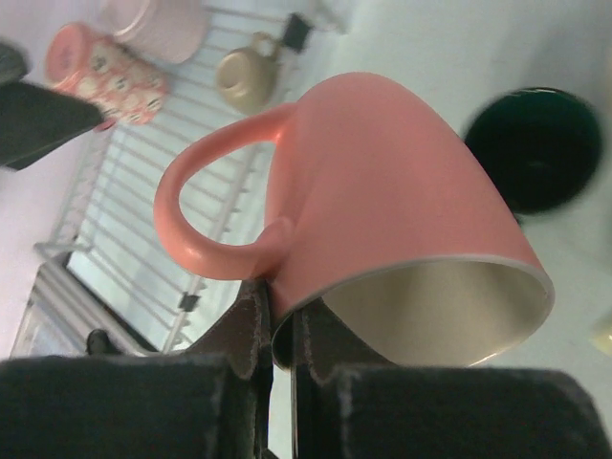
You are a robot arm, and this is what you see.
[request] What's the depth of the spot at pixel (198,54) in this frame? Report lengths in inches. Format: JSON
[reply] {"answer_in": 22.7}
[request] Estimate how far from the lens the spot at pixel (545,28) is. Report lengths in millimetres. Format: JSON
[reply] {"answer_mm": 363}
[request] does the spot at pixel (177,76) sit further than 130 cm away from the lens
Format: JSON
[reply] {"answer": false}
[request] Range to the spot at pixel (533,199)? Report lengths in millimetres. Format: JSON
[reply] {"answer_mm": 349}
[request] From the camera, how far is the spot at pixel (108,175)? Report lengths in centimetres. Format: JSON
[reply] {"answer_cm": 65.2}
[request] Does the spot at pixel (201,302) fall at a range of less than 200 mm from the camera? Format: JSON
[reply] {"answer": false}
